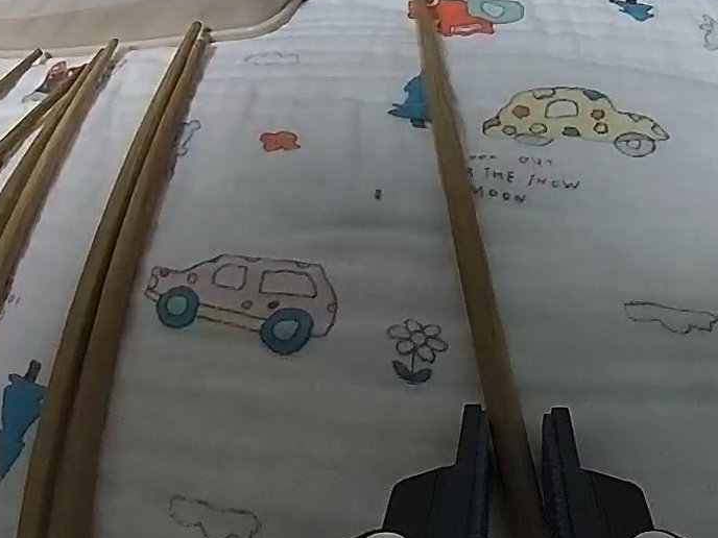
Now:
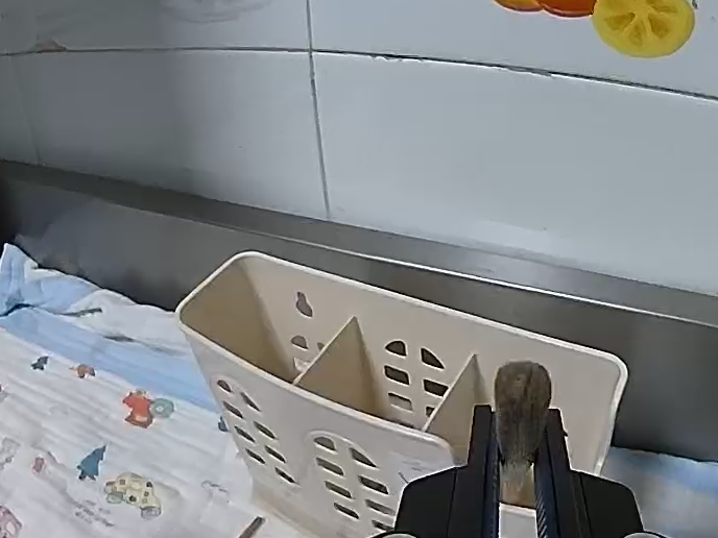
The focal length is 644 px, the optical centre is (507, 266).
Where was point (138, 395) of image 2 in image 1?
out of view
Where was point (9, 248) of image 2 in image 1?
out of view
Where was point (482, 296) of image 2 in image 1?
out of view
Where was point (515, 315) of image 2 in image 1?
out of view
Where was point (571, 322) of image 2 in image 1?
out of view
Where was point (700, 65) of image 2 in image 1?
out of view
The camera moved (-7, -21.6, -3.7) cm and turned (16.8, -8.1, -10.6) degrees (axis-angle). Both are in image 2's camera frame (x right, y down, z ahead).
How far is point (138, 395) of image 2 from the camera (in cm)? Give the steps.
In image 1: out of view, so can't triangulate
Estimated depth: about 40.3 cm
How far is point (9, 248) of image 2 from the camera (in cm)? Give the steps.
In image 1: out of view, so can't triangulate
Estimated depth: about 48.5 cm
